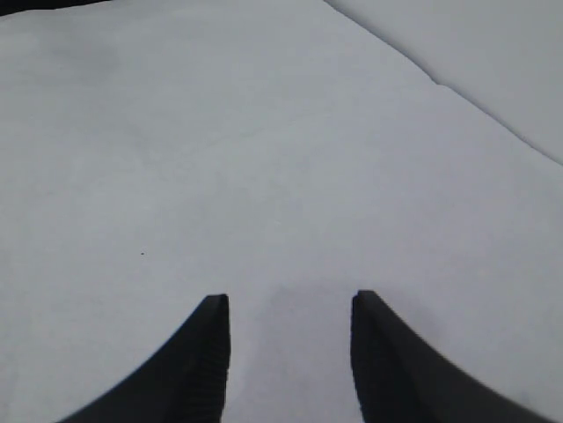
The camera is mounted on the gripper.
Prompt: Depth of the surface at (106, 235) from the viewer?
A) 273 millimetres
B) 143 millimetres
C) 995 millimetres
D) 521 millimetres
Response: A

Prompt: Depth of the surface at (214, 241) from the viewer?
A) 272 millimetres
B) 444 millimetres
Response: A

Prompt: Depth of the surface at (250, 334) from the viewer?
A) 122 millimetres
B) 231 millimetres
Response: B

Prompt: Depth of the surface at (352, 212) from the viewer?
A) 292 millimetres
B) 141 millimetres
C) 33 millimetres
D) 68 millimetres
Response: A

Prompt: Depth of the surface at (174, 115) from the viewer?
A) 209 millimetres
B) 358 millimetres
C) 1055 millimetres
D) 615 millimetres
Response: B

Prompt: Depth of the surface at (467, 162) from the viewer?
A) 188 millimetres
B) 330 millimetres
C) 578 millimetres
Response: B

